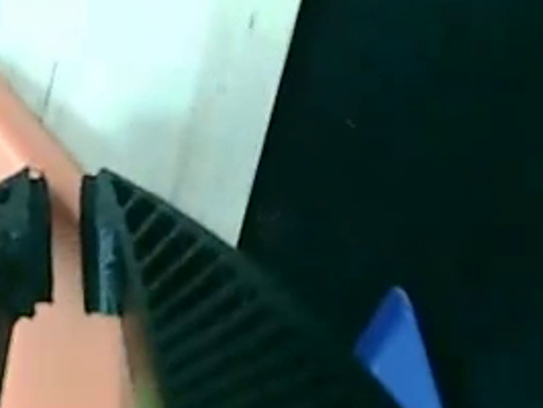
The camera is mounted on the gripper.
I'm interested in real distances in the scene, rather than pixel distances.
> dist the spot at pixel (199, 329) to the spot at pixel (178, 168)? No need to be exact. Use a full sentence.
Measured point to point, the spot at pixel (199, 329) and the spot at pixel (178, 168) are 0.04 metres apart.
> dist the spot at pixel (323, 186) to the spot at pixel (497, 233)? No need to be exact. Use a full sentence.
Measured point to point, the spot at pixel (323, 186) and the spot at pixel (497, 233) are 0.03 metres apart.
> dist the spot at pixel (11, 41) to the spot at pixel (254, 304)? No need to be exact. Use a full sentence.
Measured point to point, the spot at pixel (11, 41) and the spot at pixel (254, 304) are 0.06 metres apart.
> The spot at pixel (11, 41) vs the spot at pixel (199, 329): how much deeper into the scene is the first? No need to be exact. Use a full sentence.
The range offset of the spot at pixel (11, 41) beyond the spot at pixel (199, 329) is 0.03 metres.
> What depth would a depth sensor at the camera report for the spot at pixel (323, 186)? No need to be exact. Use a full sentence.
The image puts the spot at pixel (323, 186) at a depth of 0.15 metres.
> Which object, the spot at pixel (346, 331) or the spot at pixel (254, 304), has more distance to the camera? Use a full sentence.
Of the two, the spot at pixel (346, 331) and the spot at pixel (254, 304), the farther is the spot at pixel (346, 331).
> Is the gap between the camera and the spot at pixel (178, 168) smaller than 0.072 metres? Yes or no?
no
